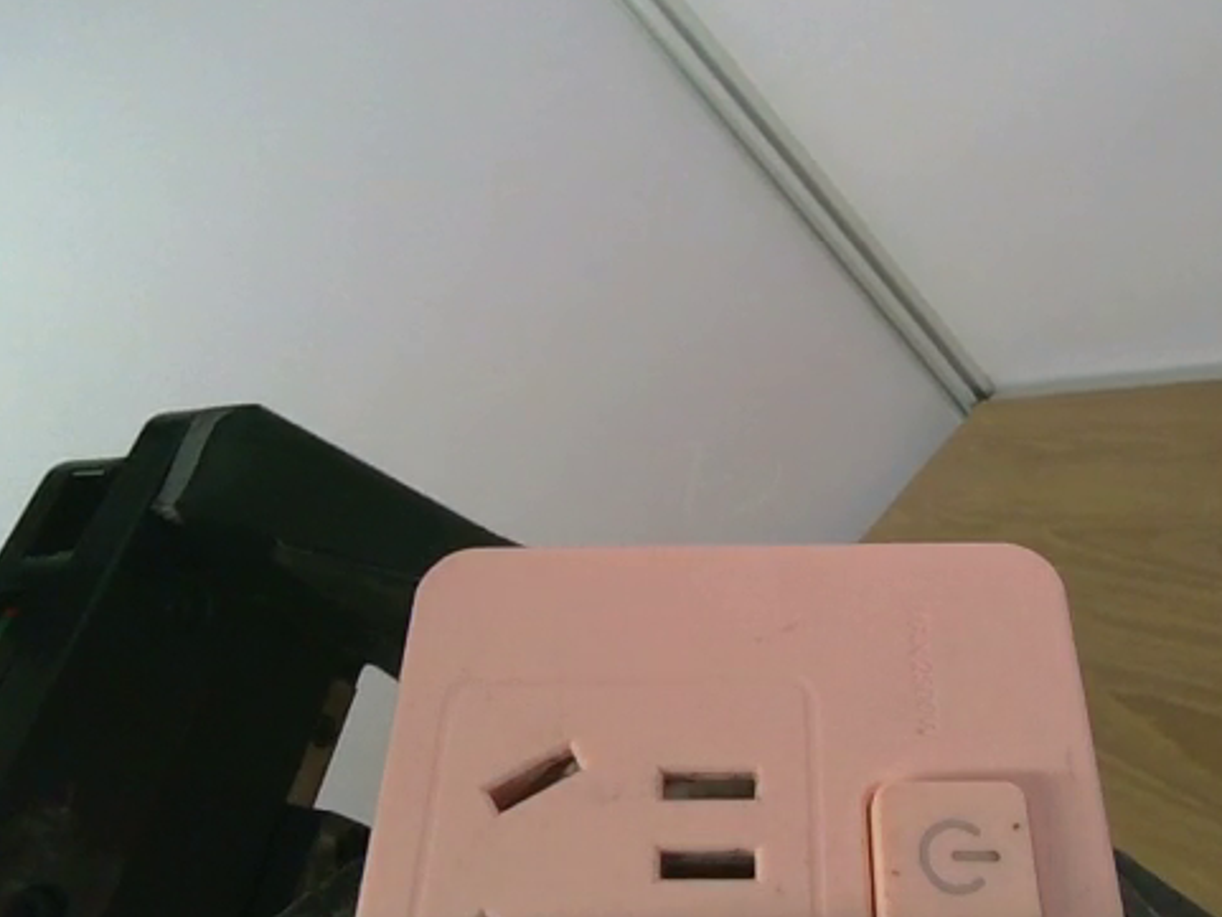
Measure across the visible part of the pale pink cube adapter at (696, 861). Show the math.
Real size ≈ 5.9 cm
Edge pixels: (369, 861), (1111, 861)
Apparent size = 1111 - 369 = 742 px
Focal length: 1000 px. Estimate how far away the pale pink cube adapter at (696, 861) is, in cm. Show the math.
Depth = focal length × real size / apparent size = 1000 × 5.9 / 742 = 8.0 cm
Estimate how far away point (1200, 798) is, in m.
0.383
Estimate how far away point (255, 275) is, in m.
0.658
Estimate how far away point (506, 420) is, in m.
0.729
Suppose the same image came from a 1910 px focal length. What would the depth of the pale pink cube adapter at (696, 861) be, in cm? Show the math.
Depth = focal length × real size / apparent size = 1910 × 5.9 / 742 = 15.2 cm
